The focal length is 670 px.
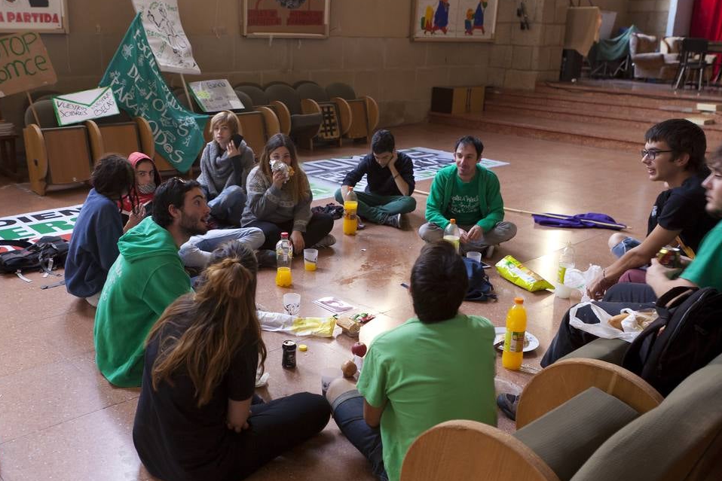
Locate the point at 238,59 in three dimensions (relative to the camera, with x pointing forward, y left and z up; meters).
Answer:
(8.79, 1.62, 2.40)

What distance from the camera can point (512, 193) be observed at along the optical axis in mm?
7128

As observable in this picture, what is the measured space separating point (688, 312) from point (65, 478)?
7.19ft

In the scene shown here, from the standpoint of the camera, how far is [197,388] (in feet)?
6.87

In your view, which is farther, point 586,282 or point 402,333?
point 586,282

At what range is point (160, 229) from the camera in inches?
113

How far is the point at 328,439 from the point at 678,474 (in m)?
1.43

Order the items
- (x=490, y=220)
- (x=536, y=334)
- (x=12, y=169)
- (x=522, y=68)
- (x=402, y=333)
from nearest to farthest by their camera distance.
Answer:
(x=402, y=333)
(x=536, y=334)
(x=490, y=220)
(x=12, y=169)
(x=522, y=68)

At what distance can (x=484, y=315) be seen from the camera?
13.2 ft

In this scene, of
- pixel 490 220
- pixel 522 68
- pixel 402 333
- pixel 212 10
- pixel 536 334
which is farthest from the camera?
pixel 522 68

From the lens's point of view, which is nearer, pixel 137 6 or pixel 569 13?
pixel 137 6

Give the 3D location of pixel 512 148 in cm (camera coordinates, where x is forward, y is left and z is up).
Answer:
(978, -215, 131)

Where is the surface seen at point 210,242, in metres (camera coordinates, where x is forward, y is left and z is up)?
(4.52, 1.03, -0.01)

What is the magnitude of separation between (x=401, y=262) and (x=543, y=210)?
7.03ft

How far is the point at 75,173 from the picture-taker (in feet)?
21.0

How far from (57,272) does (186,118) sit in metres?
3.17

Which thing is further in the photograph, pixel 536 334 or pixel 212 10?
pixel 212 10

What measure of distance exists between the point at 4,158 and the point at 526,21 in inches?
361

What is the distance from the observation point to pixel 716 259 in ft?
8.09

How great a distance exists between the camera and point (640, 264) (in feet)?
11.9

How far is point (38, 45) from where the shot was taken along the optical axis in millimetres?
6402

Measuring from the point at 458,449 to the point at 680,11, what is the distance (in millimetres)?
15769

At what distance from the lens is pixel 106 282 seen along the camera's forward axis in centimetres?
298
